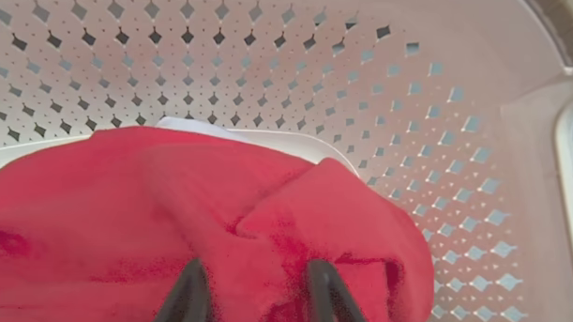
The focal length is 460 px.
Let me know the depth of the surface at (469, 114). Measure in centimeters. 14.5 centimeters
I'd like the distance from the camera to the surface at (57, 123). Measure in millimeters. 198 millimeters
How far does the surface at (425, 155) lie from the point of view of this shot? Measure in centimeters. 16.5 centimeters
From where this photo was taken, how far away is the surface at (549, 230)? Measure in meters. 0.123 meters
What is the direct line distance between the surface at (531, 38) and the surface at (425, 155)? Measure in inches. 2.1 inches
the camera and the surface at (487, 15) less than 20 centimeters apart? Yes
